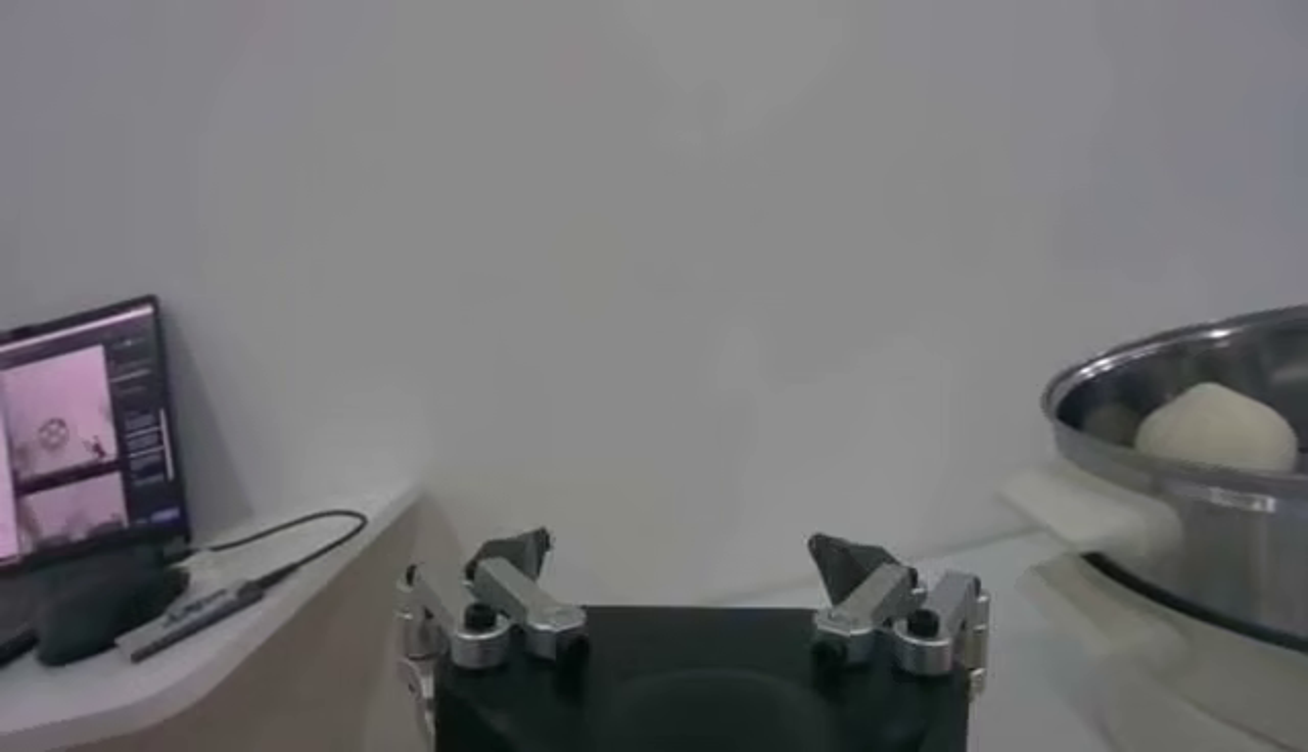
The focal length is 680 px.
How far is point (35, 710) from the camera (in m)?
0.38
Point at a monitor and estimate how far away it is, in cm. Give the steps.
Pixel: (92, 495)
Edge pixels: (63, 320), (95, 551)
Size in the image = sqrt((95 - 63)^2 + (551 - 320)^2) = 233 px
Physical size ≈ 23.9 cm
Depth = focal length * physical size / size in the image = 680 * 23.9 / 233 = 69.8 cm
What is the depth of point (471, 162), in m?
0.64
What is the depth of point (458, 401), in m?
0.67
